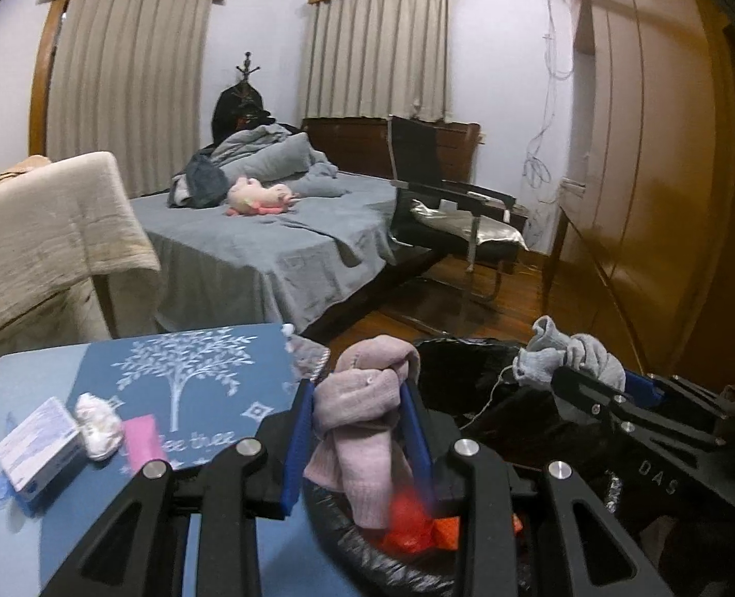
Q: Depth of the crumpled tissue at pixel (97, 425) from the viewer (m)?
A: 0.208 m
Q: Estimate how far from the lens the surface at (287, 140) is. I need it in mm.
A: 1533 mm
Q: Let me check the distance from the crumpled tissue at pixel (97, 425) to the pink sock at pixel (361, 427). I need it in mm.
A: 293 mm
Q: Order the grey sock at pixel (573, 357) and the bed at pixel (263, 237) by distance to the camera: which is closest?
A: The grey sock
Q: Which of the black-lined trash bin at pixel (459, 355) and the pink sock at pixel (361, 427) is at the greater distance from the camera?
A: The black-lined trash bin
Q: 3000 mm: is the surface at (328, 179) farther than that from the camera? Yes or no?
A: No
